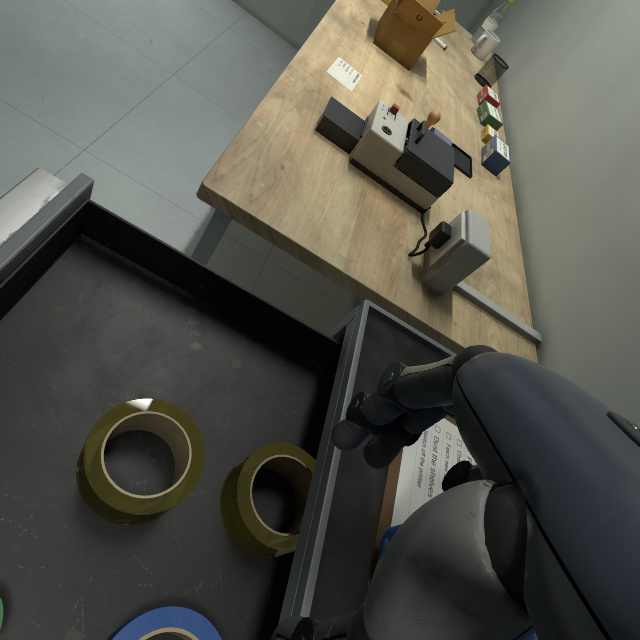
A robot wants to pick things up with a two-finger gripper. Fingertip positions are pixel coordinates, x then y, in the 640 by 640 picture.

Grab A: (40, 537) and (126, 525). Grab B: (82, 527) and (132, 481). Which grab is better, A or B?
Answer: B

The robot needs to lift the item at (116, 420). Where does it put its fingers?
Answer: [[85, 421], [119, 446]]

